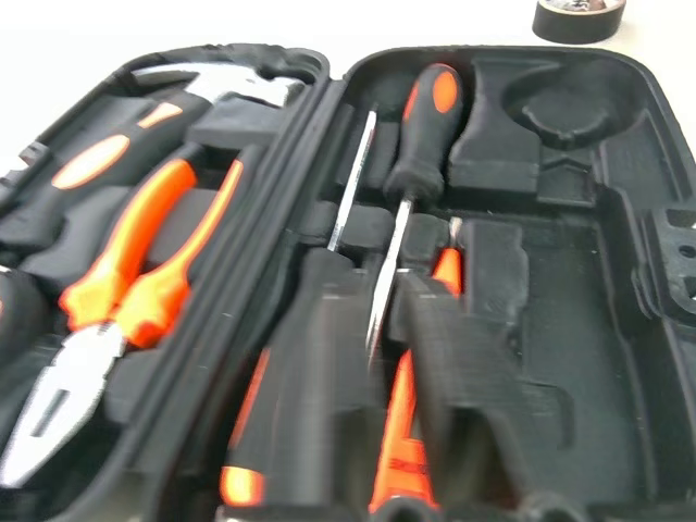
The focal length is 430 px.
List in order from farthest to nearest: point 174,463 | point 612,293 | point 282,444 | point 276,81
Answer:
point 276,81 > point 612,293 > point 174,463 > point 282,444

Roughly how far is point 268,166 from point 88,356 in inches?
3.80

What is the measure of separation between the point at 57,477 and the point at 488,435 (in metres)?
0.124

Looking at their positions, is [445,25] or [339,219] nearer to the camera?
[339,219]

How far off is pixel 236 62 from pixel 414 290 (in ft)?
0.703

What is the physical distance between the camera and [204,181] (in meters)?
0.202

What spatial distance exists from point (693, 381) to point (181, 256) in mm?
162

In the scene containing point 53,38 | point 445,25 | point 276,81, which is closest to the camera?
point 276,81

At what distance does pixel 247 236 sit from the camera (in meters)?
0.158

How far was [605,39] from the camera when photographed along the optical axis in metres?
0.263

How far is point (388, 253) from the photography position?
15.2 centimetres

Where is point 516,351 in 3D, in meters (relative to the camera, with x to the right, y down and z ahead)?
(0.053, 0.027, 0.134)

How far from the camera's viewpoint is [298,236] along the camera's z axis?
16.3cm

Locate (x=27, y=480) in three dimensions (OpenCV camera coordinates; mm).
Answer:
(-89, 60, 120)

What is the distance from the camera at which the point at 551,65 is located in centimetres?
20.7

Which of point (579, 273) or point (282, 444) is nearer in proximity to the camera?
point (282, 444)

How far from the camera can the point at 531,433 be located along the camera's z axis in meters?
0.063

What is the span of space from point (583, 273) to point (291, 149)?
0.413 feet

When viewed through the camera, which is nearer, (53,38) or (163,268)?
(163,268)

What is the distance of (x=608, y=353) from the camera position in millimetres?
134

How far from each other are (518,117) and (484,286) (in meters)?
0.101

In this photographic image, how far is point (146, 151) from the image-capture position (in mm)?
205

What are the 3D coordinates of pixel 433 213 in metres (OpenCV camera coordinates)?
(0.035, -0.021, 0.175)
